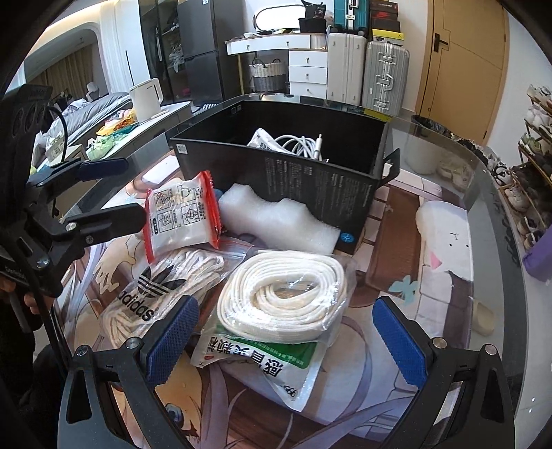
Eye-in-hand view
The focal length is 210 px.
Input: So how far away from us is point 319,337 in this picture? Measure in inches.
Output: 4 in
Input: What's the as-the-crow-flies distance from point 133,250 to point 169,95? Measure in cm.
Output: 305 cm
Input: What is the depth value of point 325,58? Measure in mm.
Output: 1235 mm
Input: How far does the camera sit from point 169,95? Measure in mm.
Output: 2044 mm
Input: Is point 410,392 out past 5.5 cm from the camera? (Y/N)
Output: Y
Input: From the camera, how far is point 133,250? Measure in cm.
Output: 17 cm
